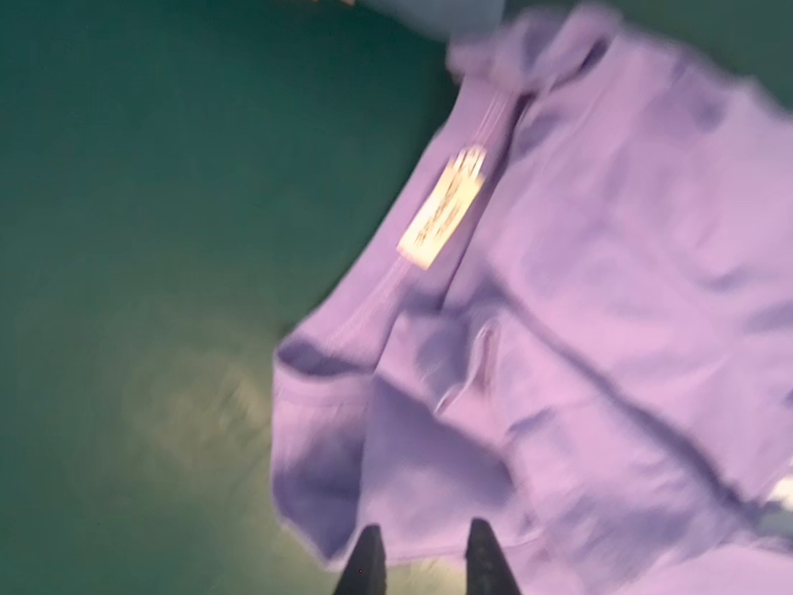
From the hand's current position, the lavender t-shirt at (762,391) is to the right.
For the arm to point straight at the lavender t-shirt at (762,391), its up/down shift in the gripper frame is 7.1 cm down.
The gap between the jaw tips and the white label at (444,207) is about 12.4 cm.
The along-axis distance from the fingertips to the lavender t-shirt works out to 10.2 cm.
